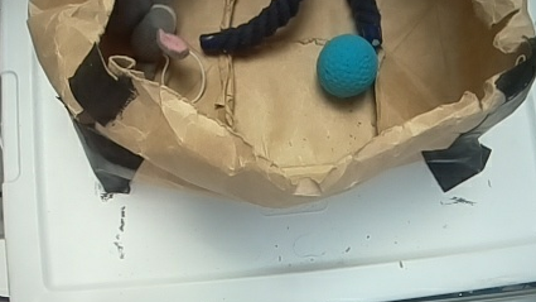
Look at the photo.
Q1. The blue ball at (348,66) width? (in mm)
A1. roughly 39 mm

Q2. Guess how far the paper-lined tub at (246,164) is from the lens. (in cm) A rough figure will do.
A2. roughly 16 cm

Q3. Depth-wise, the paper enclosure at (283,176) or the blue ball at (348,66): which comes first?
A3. the paper enclosure

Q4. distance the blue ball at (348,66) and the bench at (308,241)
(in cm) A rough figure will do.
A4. roughly 12 cm

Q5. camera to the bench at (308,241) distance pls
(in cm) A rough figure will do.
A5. roughly 29 cm

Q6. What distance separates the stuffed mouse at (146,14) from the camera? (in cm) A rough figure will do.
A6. roughly 27 cm

